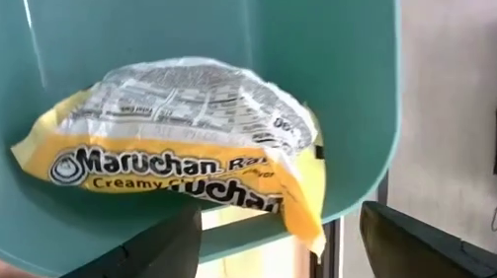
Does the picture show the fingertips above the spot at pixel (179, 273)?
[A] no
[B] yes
B

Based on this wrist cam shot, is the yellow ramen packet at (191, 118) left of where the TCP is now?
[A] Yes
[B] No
A

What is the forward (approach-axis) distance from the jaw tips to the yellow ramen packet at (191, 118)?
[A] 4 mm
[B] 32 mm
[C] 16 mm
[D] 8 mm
B

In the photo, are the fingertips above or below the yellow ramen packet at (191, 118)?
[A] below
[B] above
A

